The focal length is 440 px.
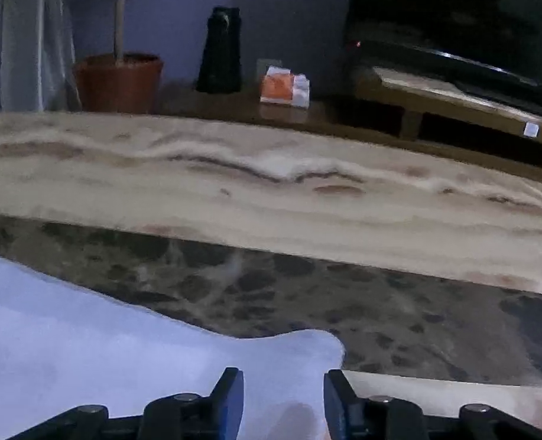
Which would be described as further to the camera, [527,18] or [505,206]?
[527,18]

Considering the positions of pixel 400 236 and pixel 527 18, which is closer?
pixel 400 236

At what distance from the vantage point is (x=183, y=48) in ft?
4.546

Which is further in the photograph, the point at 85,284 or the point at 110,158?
the point at 110,158

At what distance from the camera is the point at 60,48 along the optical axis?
3.695 ft

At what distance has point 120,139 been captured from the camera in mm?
492

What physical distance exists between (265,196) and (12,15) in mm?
1133

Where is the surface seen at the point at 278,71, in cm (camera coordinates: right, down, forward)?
(1.7, -41.1, 117.0)

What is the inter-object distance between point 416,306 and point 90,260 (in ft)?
0.722

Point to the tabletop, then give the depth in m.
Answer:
[343,208], 0.386 m

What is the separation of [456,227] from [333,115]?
2.564 ft

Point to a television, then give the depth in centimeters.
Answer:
(509, 7), 97.9 centimeters

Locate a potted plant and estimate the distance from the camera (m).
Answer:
(119, 78), 1.024 m

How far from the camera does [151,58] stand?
3.818 feet

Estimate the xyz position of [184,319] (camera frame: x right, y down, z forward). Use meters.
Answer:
(-0.050, 0.056, 0.243)

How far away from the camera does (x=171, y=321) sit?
0.790ft

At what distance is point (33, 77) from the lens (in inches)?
42.88

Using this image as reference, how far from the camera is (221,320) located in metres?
0.246

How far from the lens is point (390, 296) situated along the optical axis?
0.282 m

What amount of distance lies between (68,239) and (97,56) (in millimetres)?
1060
